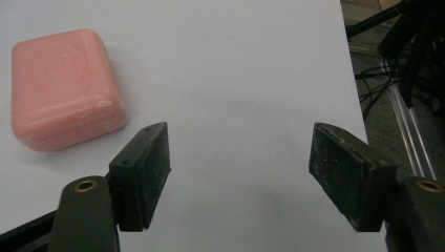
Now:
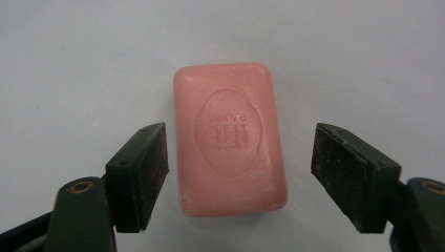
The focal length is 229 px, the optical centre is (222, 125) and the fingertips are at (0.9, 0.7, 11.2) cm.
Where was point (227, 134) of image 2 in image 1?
[55, 67]
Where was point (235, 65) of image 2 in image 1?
[65, 32]
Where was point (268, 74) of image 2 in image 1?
[94, 32]
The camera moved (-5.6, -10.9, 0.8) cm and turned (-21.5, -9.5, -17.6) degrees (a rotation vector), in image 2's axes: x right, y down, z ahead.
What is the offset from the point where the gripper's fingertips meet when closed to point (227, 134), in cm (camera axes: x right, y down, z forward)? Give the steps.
Same point in image 1: (55, 67)
Lens distortion: small
Without the rotation = (55, 67) rotated by (21.5, 9.5, 17.6) degrees = (119, -78)
Parallax in y = -78 - 134 = -212 px
Pixels from centre = -78 - 125 = -203 px
Depth = (focal length * move down - pixels from centre * move ahead) / parallax = (229 * (-10.9) - (-203) * 0.8) / (-212) = (-2496.1 - (-162.4)) / (-212) = -2333.7 / (-212) = 11.0 cm
Right of the camera = (x - centre x) * depth / focal length = (227 - 222) * 11.0 / 229 = 0.2 cm
Down from the camera = (y - centre y) * depth / focal length = (134 - 125) * 11.0 / 229 = 0.4 cm
From the fingertips = (right, down, depth) - fingertips = (0.2, 0.4, 11.0) - (0.9, 0.7, 11.2) = (-0.7, -0.3, -0.2) cm
If I closed now, would that point be between the fingertips? yes
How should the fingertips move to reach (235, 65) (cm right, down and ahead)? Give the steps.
Same point in image 1: (65, 32)
Lens distortion: small
Without the rotation = (65, 32) rotated by (21.5, 9.5, 17.6) degrees = (133, -127)
Parallax in y = -127 - 65 = -192 px
Pixels from centre = -127 - 125 = -252 px
Depth = (focal length * move down - pixels from centre * move ahead) / parallax = (229 * (-10.9) - (-252) * 0.8) / (-192) = (-2496.1 - (-201.6)) / (-192) = -2294.5 / (-192) = 12.0 cm
Right of the camera = (x - centre x) * depth / focal length = (235 - 222) * 12.0 / 229 = 0.7 cm
Down from the camera = (y - centre y) * depth / focal length = (65 - 125) * 12.0 / 229 = -3.1 cm
From the fingertips = (right, down, depth) - fingertips = (0.7, -3.1, 12.0) - (0.9, 0.7, 11.2) = (-0.2, -3.8, 0.8) cm
If I closed now, would that point be between the fingertips? no
